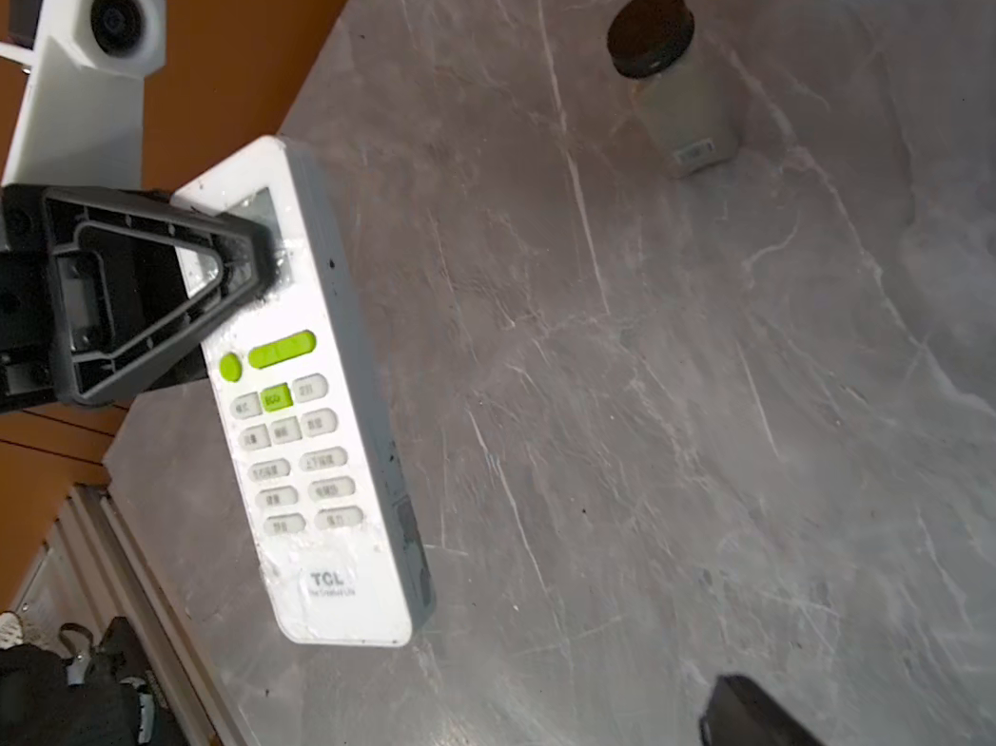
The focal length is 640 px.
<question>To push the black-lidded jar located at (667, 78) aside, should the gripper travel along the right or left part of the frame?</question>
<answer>Right</answer>
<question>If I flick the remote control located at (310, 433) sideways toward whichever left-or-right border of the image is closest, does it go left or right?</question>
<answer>Left</answer>
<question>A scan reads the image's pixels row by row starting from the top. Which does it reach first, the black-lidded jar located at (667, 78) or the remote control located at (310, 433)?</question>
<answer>The black-lidded jar</answer>
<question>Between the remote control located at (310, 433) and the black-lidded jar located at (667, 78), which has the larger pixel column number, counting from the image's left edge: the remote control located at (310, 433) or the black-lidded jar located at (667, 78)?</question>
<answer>The black-lidded jar</answer>
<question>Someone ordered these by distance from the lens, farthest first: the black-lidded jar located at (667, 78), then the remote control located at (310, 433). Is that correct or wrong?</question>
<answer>Correct</answer>
